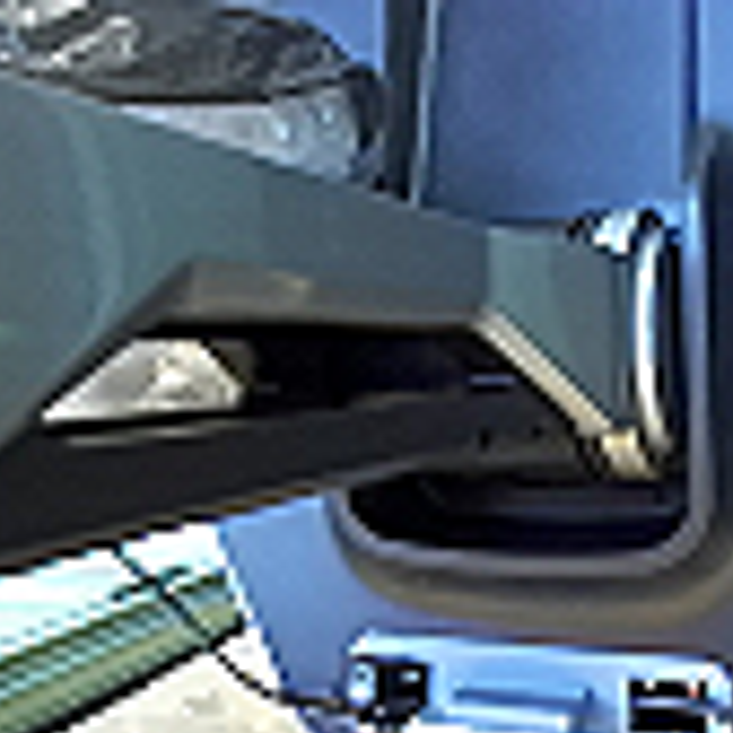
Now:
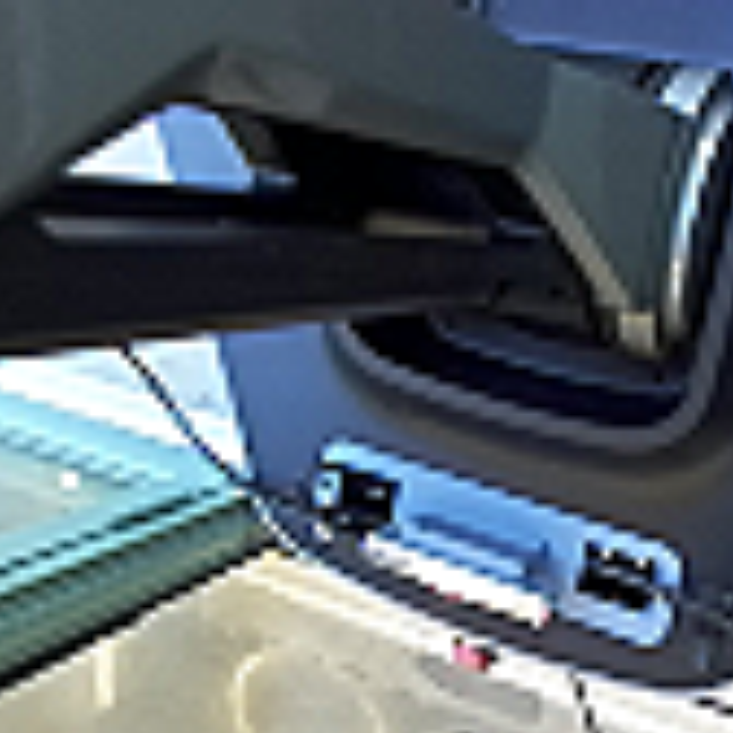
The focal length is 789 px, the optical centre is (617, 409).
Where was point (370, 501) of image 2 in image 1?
[406, 686]
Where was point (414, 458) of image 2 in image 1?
[441, 633]
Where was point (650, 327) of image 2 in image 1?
[635, 447]
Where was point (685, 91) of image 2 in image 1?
[614, 231]
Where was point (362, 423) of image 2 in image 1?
[382, 611]
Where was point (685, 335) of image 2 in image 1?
[672, 449]
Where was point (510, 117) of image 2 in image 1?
[461, 280]
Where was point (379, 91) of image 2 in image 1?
[342, 286]
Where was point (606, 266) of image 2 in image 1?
[580, 398]
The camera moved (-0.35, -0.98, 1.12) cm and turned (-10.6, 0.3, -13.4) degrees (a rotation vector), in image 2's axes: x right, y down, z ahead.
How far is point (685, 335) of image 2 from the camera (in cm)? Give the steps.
Match in image 1: (672, 449)
Lens distortion: small
With the camera's turn undone = (672, 449) rotated by (10.6, -0.3, 13.4) degrees = (674, 315)
Disparity in y = 315 - 335 = -20 px
Pixels from centre = 315 - 409 = -94 px
Depth = (focal length · move down - pixels from centre · move ahead) / disparity = (789 · (-0.98) - (-94) · 1.12) / (-20) = (-773.22 - (-105.28)) / (-20) = -667.94 / (-20) = 33.4 cm
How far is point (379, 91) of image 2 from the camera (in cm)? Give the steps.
Match in image 1: (342, 286)
Lens distortion: small
With the camera's turn undone = (342, 286) rotated by (10.6, -0.3, 13.4) degrees = (378, 65)
Disparity in y = 65 - 91 = -26 px
Pixels from centre = 65 - 409 = -344 px
Depth = (focal length · move down - pixels from centre · move ahead) / disparity = (789 · (-0.98) - (-344) · 1.12) / (-26) = (-773.22 - (-385.28)) / (-26) = -387.94 / (-26) = 14.9 cm
